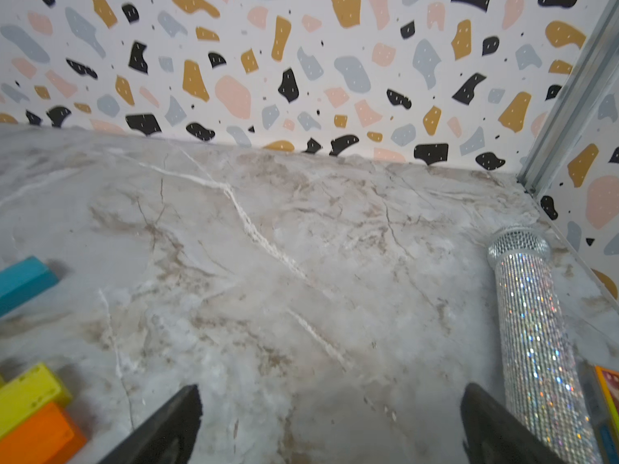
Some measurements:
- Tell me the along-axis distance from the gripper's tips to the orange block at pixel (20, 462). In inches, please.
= 0.5
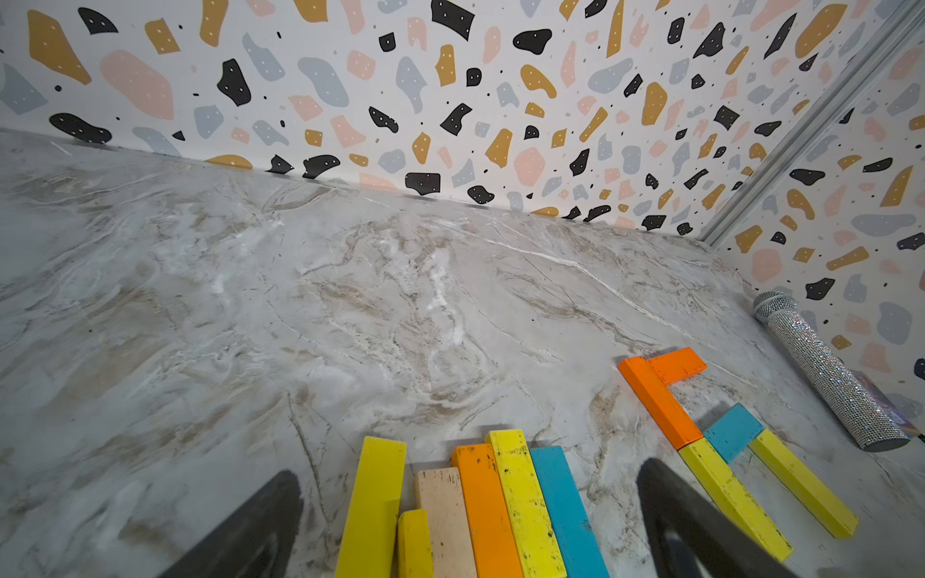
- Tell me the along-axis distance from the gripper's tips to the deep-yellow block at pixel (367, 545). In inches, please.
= 1.6
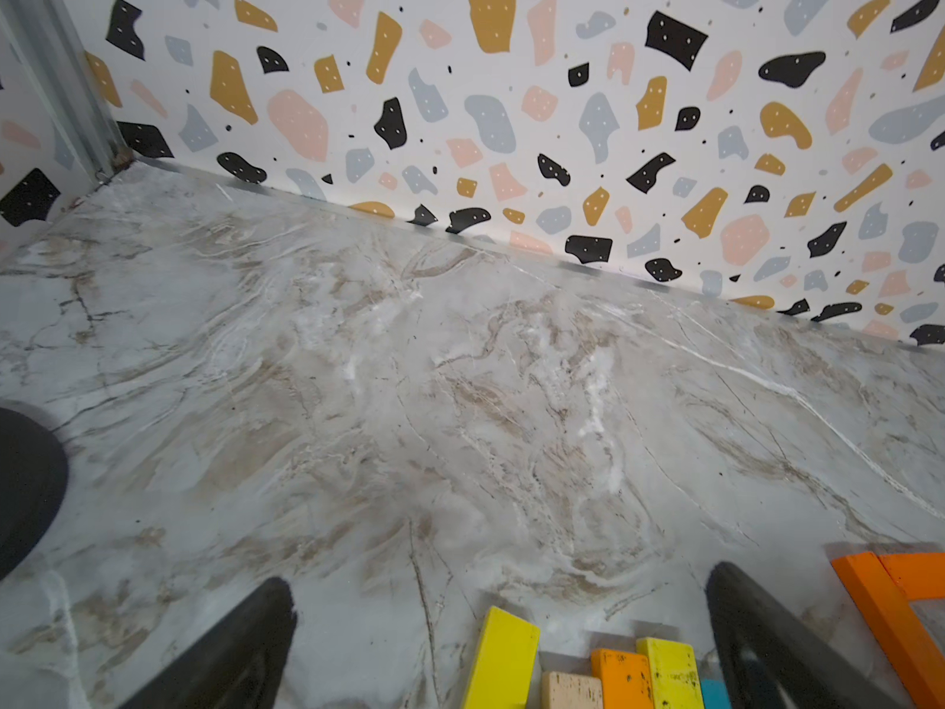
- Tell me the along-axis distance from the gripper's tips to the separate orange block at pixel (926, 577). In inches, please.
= 5.4
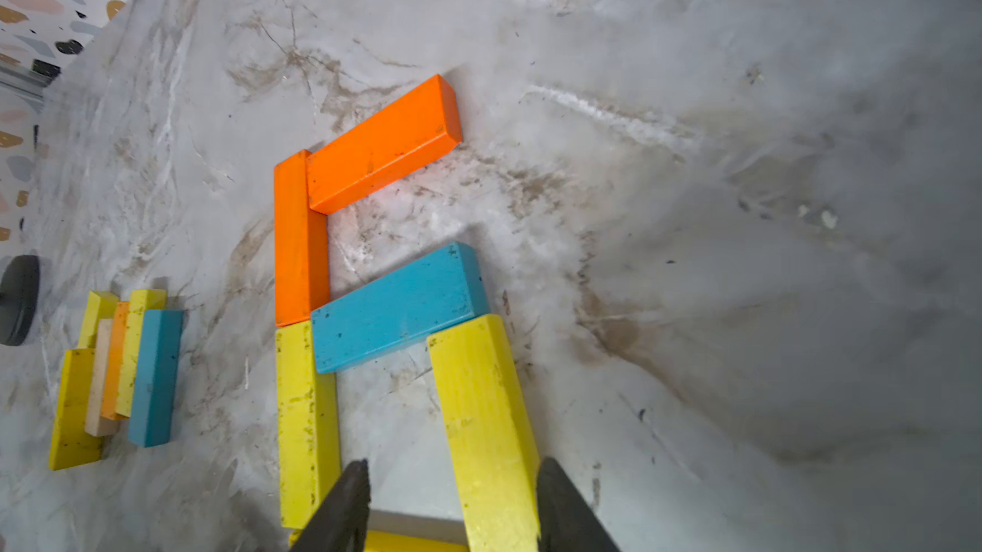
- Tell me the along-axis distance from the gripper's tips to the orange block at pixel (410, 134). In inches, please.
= 4.4
